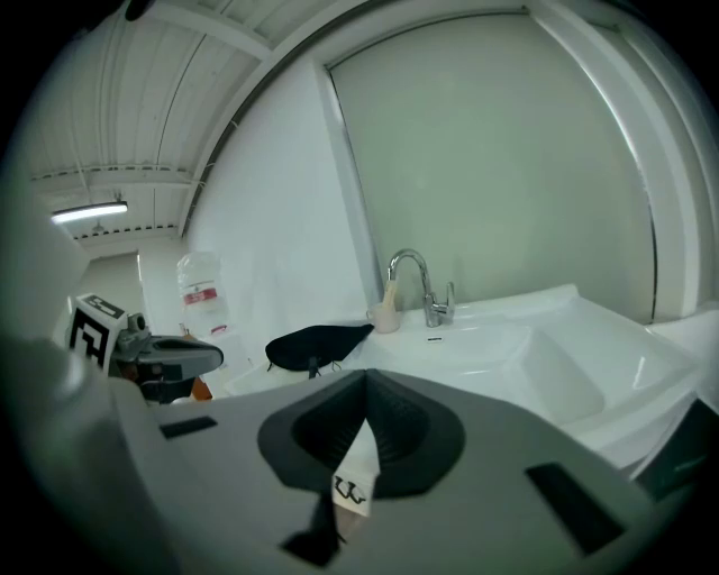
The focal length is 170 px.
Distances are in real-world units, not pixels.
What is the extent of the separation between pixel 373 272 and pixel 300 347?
1.457 ft

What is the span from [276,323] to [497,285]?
47.16 inches

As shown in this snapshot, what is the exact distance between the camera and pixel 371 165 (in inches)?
28.58

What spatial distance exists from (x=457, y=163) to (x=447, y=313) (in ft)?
2.02

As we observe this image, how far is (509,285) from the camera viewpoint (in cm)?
55.0

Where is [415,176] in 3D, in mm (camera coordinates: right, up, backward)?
(229, 475, -649)

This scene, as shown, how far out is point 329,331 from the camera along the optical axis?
606mm

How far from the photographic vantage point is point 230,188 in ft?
3.75

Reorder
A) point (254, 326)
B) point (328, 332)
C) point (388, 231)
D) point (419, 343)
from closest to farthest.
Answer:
point (419, 343) → point (328, 332) → point (388, 231) → point (254, 326)

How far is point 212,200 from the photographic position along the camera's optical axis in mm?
1389

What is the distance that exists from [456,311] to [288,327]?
0.89 metres

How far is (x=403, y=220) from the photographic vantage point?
0.71m

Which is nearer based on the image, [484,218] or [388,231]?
[484,218]

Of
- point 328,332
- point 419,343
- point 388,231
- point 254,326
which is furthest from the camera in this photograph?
point 254,326

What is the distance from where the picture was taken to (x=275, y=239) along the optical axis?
0.90 meters

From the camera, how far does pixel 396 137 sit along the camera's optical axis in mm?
646

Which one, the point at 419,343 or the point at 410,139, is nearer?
the point at 419,343

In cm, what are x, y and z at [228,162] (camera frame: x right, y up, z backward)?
(-128.5, 118.4, -115.4)

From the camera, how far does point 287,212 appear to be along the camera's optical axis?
826 millimetres

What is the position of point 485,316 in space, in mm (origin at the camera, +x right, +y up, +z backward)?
(376, -93, -448)

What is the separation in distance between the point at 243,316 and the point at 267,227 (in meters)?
0.70

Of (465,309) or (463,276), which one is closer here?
(465,309)

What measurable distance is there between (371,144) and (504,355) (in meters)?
1.02
